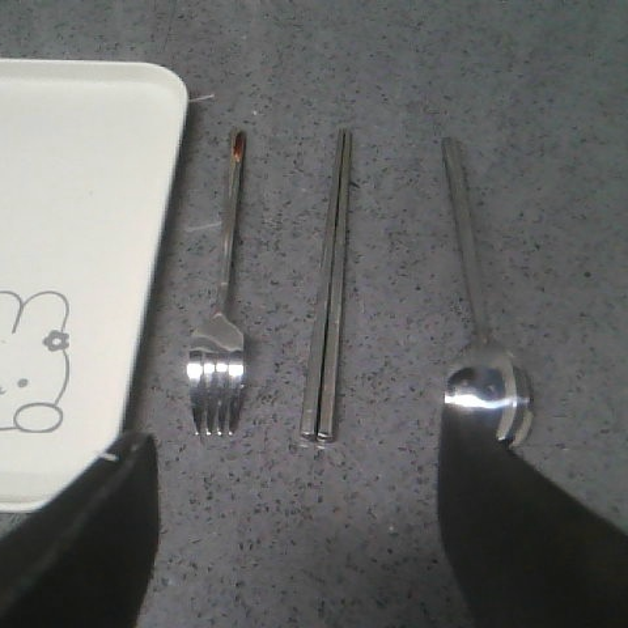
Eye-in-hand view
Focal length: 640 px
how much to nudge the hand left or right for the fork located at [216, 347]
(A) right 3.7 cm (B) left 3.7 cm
(B)

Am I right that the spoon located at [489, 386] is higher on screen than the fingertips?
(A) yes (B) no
(A)

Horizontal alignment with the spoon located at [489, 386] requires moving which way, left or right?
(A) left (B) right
(B)

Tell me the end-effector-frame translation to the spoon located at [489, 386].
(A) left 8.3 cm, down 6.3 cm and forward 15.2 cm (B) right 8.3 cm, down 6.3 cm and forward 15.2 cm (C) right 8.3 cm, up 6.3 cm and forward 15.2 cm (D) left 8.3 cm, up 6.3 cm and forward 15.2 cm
(B)

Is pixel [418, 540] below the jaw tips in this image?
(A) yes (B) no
(A)

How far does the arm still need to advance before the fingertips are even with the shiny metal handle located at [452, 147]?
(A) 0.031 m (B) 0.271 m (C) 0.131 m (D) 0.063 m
(B)

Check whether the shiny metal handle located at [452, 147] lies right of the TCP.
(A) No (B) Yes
(B)

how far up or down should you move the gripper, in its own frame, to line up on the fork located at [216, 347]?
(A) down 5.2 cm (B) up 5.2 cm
(A)

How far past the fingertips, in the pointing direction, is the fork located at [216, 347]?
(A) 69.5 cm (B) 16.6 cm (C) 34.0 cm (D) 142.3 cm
(B)

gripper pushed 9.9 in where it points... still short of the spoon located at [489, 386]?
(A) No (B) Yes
(A)

